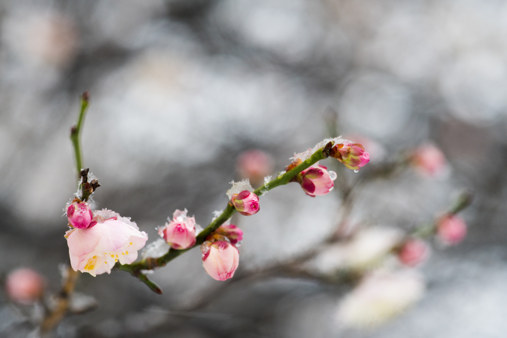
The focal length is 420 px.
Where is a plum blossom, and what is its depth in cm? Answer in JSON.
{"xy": [104, 243], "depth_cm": 11.8}
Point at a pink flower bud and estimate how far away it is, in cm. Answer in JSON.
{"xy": [351, 154], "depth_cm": 11.7}
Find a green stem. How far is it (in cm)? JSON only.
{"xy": [222, 217], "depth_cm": 12.6}
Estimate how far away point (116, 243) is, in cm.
11.8
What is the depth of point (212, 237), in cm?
13.1
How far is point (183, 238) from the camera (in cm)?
12.3
